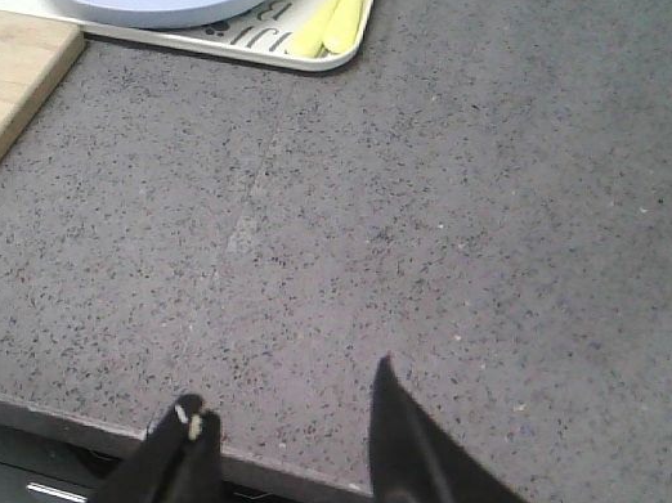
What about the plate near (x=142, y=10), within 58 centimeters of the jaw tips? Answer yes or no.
Yes
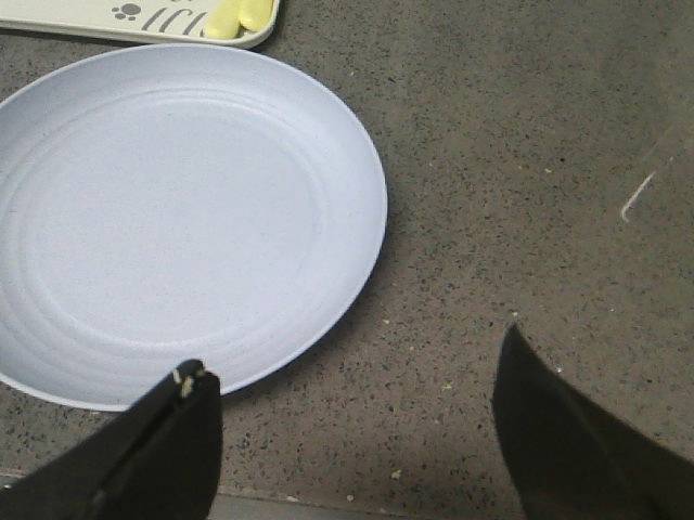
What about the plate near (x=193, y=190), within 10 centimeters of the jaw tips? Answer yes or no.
No
